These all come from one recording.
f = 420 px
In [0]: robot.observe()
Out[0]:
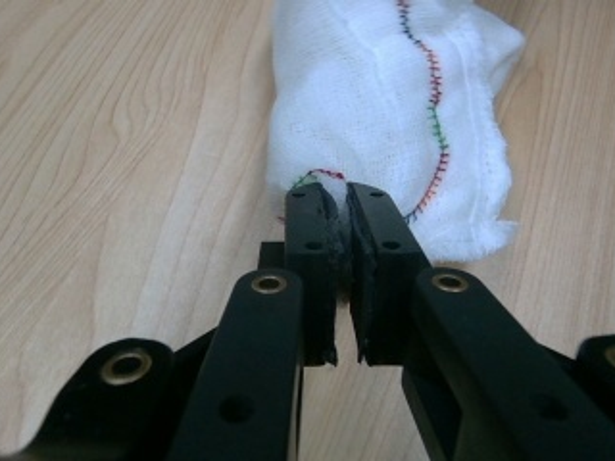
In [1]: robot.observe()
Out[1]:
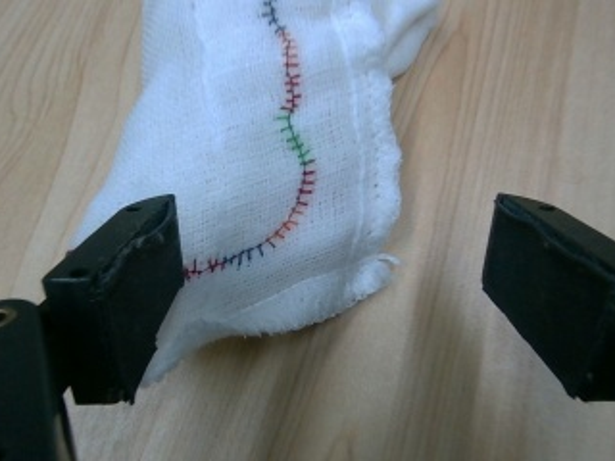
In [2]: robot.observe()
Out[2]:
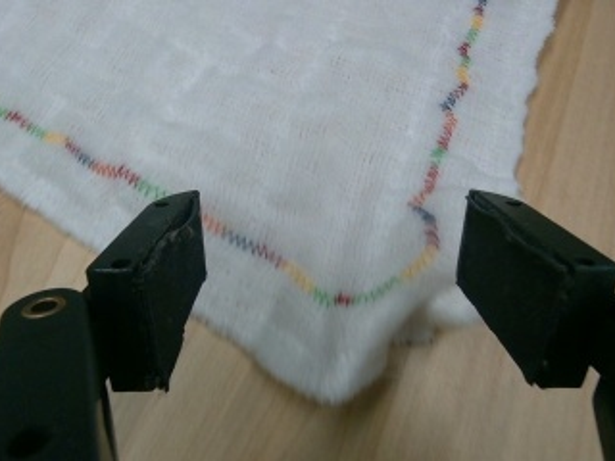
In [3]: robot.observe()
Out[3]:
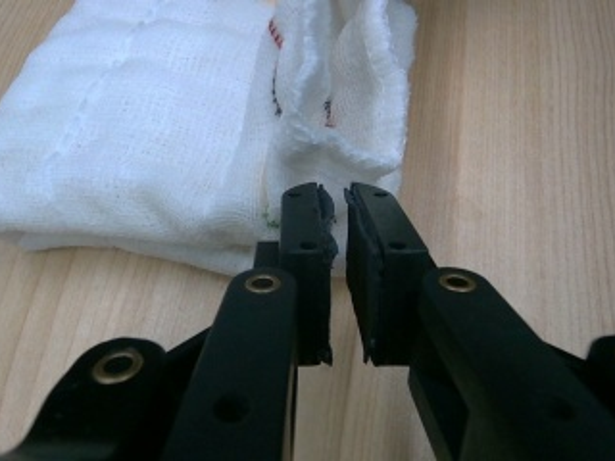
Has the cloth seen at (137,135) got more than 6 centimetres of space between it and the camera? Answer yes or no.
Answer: Yes.
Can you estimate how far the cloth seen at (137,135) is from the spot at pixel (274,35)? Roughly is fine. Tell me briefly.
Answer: Looks like 6 centimetres.
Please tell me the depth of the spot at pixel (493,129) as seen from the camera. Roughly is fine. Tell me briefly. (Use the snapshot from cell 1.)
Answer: It's about 14 centimetres away.
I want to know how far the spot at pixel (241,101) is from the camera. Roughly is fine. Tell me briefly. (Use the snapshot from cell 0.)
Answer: About 18 centimetres.
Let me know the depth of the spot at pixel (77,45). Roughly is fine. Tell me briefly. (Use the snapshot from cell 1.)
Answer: 17 centimetres from the camera.
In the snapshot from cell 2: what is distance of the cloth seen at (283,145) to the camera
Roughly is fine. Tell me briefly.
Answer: 16 centimetres, roughly.
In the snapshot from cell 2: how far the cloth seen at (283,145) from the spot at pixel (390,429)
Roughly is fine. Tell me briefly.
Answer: Straight line: 11 centimetres.
